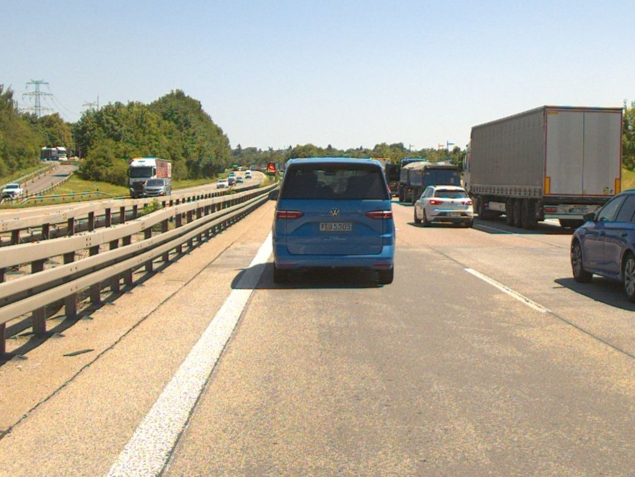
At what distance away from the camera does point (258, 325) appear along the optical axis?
1080 centimetres

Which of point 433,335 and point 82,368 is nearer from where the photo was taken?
point 82,368

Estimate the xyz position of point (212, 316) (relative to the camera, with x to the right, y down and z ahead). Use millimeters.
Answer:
(-1226, 856, 11656)

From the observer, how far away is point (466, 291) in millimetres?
14240

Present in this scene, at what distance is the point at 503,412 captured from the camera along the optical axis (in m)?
6.72

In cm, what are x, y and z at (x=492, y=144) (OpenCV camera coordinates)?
(717, -367, 4030)

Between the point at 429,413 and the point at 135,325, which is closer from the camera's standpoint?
the point at 429,413

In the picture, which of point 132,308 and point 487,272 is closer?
point 132,308

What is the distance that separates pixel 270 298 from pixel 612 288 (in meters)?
5.11

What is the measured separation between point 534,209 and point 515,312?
22.9 m

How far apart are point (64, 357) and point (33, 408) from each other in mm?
2046

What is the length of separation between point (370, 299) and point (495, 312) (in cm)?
194

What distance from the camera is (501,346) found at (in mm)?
9292

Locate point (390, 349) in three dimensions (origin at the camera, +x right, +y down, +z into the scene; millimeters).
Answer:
(676, 968, 9173)

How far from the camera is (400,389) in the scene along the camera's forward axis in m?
7.39

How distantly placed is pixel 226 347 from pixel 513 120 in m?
28.5

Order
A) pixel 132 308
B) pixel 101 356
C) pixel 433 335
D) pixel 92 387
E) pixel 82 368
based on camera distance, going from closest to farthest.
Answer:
pixel 92 387 < pixel 82 368 < pixel 101 356 < pixel 433 335 < pixel 132 308

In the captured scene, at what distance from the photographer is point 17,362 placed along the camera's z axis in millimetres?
8665

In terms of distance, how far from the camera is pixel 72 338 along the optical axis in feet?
33.2

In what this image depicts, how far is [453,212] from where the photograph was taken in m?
34.0

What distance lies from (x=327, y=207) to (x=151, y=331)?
4.55 metres

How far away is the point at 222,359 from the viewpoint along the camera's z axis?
28.8ft

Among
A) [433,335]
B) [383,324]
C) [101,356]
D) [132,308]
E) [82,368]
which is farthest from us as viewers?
[132,308]
